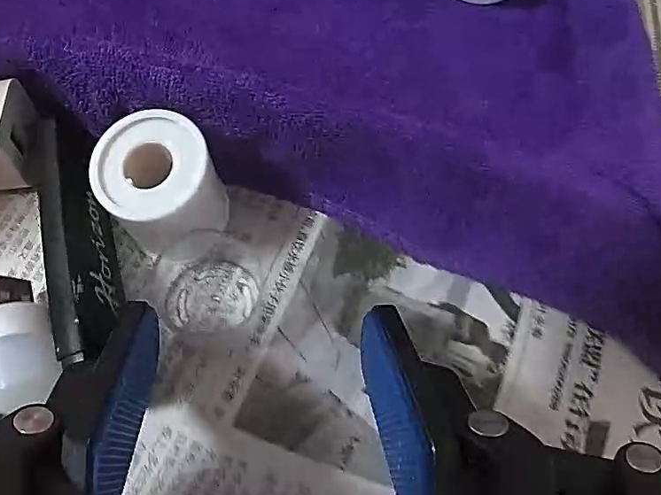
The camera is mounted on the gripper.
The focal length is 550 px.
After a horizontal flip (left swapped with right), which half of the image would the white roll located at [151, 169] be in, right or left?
Right
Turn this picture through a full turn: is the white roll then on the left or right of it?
Left
